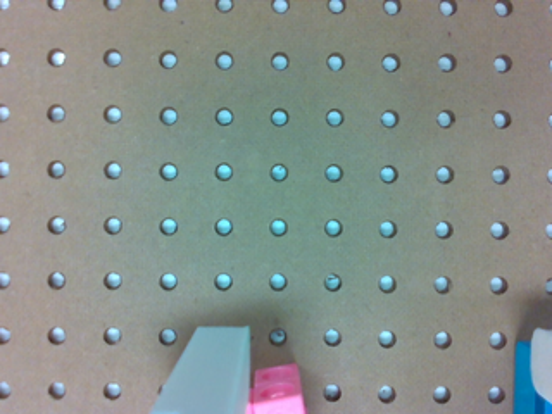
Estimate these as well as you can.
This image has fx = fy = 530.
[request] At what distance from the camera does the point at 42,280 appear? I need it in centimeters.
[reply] 24.3 centimeters.
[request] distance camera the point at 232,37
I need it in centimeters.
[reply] 24.1 centimeters.
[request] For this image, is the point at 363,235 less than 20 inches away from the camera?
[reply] Yes.
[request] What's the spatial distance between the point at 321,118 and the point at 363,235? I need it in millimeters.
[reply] 57 millimeters.
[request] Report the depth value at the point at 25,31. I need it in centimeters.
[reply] 24.0 centimeters.
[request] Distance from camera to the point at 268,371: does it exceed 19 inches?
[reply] No.
